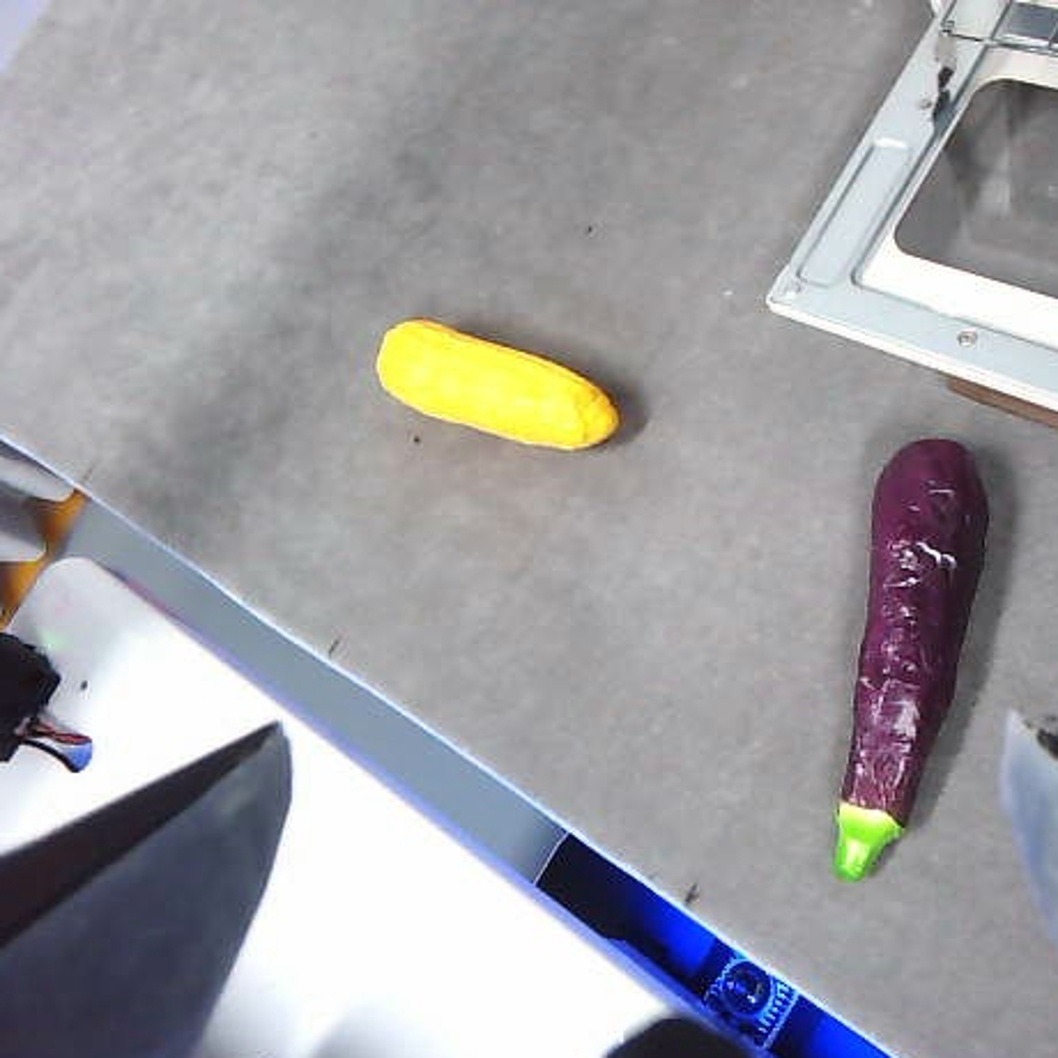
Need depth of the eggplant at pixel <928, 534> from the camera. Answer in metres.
0.382
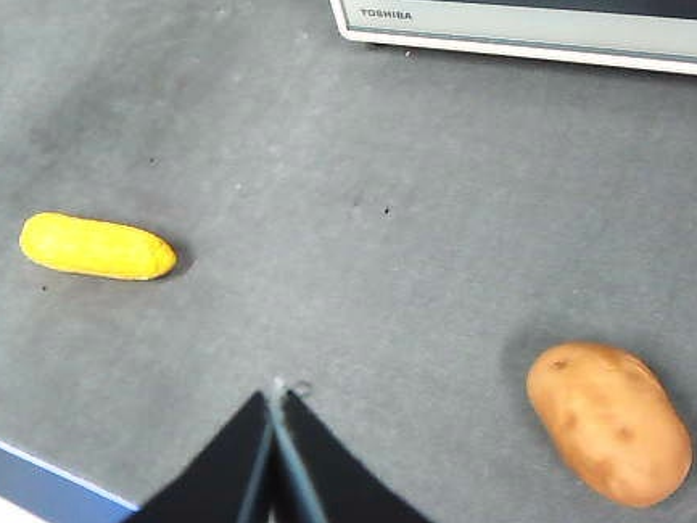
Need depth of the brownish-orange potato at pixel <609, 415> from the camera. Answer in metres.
0.360
